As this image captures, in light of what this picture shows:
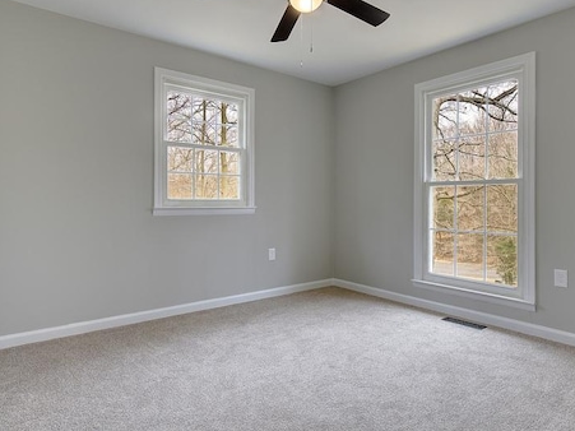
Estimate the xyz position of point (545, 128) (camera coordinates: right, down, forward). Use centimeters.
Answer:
(196, -67, 314)

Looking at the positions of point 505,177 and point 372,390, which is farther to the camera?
point 505,177

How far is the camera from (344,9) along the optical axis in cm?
242

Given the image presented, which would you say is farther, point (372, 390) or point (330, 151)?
point (330, 151)

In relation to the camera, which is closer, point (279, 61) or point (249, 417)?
point (249, 417)

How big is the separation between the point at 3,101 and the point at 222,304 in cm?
248

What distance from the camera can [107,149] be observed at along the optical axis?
3.22 m

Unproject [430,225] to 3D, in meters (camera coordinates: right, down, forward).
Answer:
(1.39, 0.09, 4.01)

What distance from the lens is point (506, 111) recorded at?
3.44m

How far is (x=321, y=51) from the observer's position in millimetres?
3751

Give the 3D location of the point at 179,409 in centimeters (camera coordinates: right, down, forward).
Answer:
(-54, 96, 203)

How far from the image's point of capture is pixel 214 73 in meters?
3.86

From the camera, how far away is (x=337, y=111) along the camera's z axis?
192 inches

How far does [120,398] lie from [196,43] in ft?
9.45

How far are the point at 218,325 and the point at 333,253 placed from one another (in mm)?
2017

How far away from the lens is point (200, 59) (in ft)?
12.4

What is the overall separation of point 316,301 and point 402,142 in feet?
6.07

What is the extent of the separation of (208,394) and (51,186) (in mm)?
1938

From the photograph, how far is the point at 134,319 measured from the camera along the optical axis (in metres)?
3.42

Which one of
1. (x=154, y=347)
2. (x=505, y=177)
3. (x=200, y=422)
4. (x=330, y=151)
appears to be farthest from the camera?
(x=330, y=151)

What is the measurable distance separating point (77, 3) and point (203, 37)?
1.00 m

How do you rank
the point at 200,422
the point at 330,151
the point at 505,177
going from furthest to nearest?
1. the point at 330,151
2. the point at 505,177
3. the point at 200,422

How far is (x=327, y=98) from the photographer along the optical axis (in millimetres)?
4851
